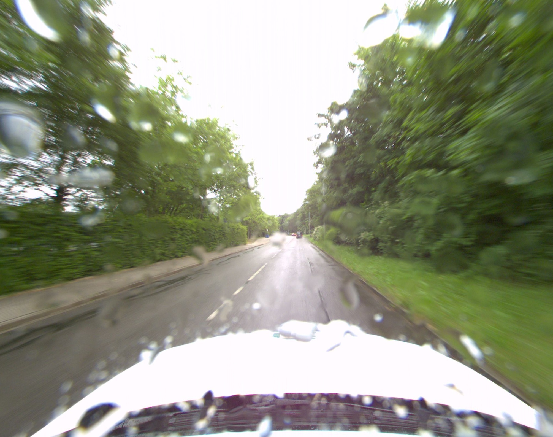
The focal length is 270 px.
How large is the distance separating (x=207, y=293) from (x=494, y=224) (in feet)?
24.6

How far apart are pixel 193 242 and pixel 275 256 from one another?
6.03 m

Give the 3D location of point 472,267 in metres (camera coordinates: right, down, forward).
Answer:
(4.42, 1.08, 5.72)

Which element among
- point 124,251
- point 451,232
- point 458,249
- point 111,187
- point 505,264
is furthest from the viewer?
point 111,187

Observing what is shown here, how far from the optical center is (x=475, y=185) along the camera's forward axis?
5.82 m

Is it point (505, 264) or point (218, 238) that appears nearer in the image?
point (505, 264)

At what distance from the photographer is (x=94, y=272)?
32.6 feet

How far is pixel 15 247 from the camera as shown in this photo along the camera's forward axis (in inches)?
286

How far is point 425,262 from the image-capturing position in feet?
24.5

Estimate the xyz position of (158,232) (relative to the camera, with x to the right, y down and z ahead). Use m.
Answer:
(-6.09, 0.73, 14.21)

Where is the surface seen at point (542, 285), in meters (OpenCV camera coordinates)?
(4.86, 1.20, 4.56)

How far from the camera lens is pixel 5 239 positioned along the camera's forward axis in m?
7.05

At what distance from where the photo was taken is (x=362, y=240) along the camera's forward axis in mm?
13426

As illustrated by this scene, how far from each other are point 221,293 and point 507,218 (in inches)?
267

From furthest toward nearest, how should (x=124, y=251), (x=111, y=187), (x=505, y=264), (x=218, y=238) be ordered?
(x=218, y=238), (x=111, y=187), (x=124, y=251), (x=505, y=264)

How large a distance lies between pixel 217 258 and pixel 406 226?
441 inches

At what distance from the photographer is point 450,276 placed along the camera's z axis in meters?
5.86

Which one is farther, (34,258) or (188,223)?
(188,223)

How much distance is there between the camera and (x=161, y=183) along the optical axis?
13.8 meters

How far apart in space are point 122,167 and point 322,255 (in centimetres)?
1171

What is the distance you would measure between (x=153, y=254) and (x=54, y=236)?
17.7 feet

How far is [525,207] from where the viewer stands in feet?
19.6

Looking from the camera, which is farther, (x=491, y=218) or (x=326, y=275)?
(x=326, y=275)
